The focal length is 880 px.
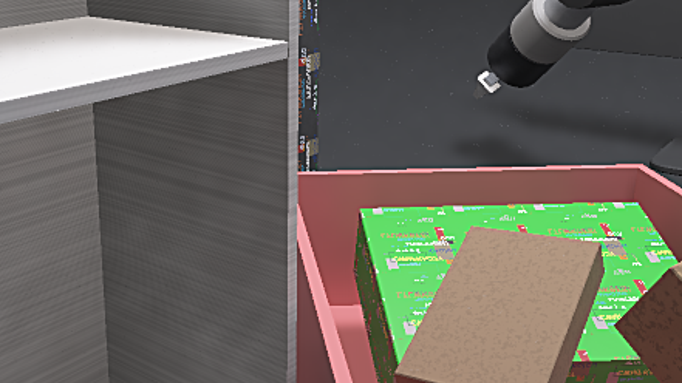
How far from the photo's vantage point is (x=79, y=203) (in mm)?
527

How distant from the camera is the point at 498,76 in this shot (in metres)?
1.130

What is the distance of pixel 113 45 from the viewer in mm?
406

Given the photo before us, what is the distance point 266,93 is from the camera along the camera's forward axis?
43.7cm

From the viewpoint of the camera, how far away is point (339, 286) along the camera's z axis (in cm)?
74.5

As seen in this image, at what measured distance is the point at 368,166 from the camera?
113.7 centimetres

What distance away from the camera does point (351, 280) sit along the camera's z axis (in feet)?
2.443

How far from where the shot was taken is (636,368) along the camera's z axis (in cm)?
56.7

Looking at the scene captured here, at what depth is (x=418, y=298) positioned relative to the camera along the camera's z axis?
588mm
